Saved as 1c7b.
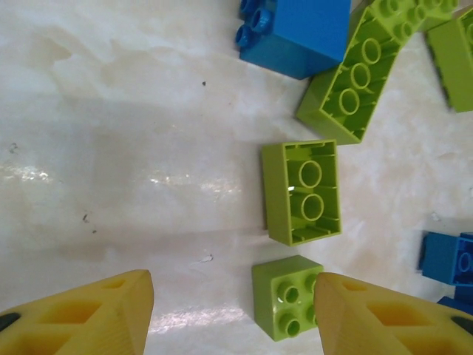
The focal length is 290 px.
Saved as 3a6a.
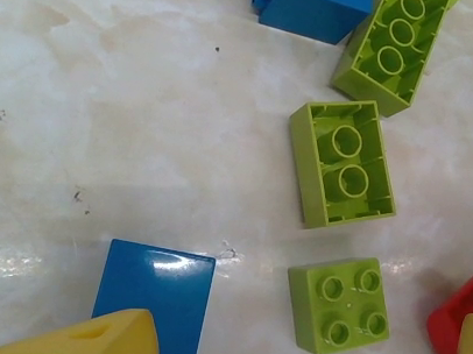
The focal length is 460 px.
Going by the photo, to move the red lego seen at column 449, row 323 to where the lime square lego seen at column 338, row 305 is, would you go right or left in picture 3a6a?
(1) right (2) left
(2)
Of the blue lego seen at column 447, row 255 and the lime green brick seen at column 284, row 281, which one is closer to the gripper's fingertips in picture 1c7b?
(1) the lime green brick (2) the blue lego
(1)
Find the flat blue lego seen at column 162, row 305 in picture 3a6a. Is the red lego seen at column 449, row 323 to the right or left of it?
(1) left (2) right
(2)
